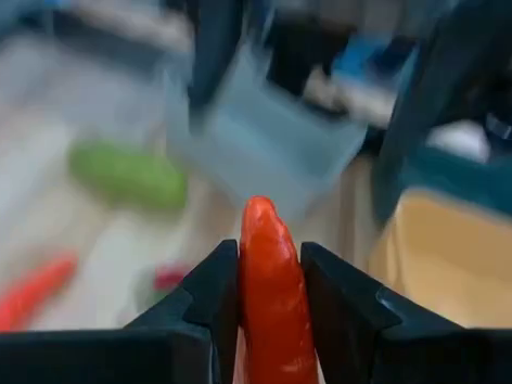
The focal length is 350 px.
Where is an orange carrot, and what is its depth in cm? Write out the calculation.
Location: (4, 316)
Endpoints: (12, 287), (33, 314)
Span in pixels = √((33 − 12)² + (314 − 287)²) = 34 px
Real span ≈ 2.4 cm
Depth = focal length × real span / span in pixels = 350 × 2.4 / 34 = 24.7 cm
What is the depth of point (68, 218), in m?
0.33
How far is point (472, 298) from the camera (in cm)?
36.9
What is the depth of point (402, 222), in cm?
35.2
